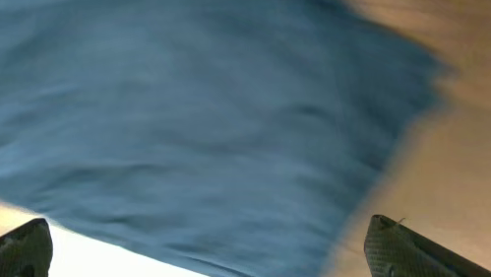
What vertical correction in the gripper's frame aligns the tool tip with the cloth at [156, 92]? 2.2 centimetres down
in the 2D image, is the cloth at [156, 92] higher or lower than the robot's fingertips higher
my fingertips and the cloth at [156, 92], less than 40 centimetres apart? yes
